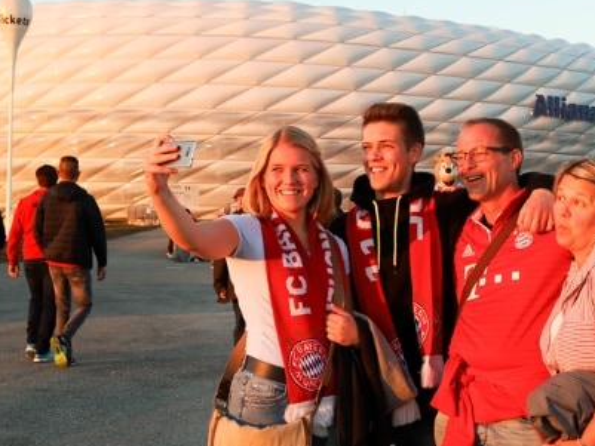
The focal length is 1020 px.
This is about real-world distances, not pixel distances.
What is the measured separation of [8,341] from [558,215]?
826 centimetres

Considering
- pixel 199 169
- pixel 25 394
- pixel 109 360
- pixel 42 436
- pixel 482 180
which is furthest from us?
pixel 199 169

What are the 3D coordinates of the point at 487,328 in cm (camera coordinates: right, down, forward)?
(53, 29, 283)

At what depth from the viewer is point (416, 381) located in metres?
3.11

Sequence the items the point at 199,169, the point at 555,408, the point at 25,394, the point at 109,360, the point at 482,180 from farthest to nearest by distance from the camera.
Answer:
1. the point at 199,169
2. the point at 109,360
3. the point at 25,394
4. the point at 482,180
5. the point at 555,408

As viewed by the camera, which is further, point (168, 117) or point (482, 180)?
point (168, 117)

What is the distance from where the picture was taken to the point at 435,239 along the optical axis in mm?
3089

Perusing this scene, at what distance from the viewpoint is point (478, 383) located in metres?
2.87

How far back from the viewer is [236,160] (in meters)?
44.0

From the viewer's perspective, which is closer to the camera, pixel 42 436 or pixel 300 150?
pixel 300 150

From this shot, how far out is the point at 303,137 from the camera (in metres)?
2.94

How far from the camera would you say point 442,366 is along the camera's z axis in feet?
10.1

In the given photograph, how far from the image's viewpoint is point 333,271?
9.56ft

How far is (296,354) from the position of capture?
9.18 feet

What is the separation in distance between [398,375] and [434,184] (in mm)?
674

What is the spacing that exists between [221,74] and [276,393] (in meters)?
42.0

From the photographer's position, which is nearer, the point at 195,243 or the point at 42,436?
the point at 195,243

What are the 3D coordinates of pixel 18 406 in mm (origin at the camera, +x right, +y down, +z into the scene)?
(-1824, 1204, 6827)

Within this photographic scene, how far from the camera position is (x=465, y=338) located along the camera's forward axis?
115 inches

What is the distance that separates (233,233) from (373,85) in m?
42.6

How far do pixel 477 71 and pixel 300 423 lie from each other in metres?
45.8

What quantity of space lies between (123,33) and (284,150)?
43905mm

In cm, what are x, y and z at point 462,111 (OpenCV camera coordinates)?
(753, -508, 4642)
